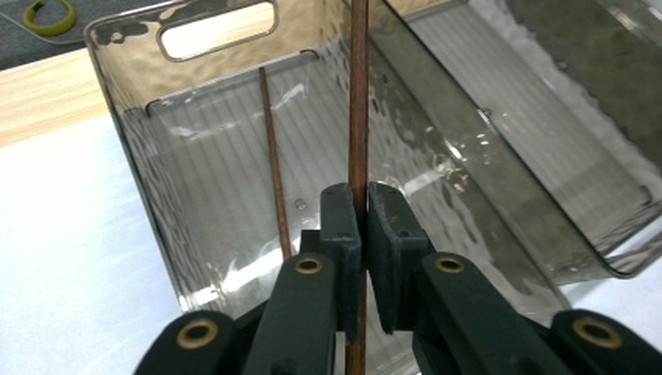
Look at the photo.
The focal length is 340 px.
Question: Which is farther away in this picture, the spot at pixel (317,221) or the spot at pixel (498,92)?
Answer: The spot at pixel (498,92)

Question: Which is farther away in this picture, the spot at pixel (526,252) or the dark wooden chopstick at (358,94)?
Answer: The spot at pixel (526,252)

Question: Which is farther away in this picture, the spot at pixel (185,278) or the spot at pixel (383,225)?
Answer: The spot at pixel (185,278)

